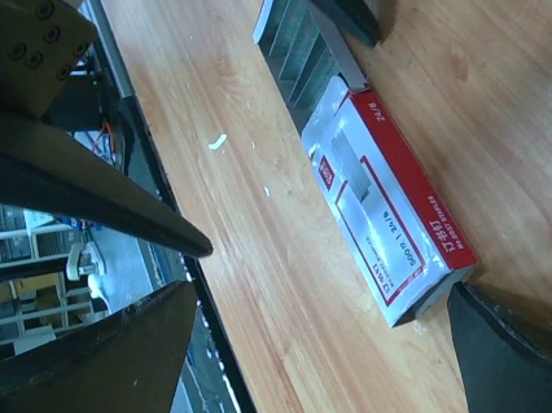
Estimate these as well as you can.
The white-and-red box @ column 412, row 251 lies to the gripper's right.
Along where the gripper points, the separation between its tips and the white-and-red box is one centimetre.
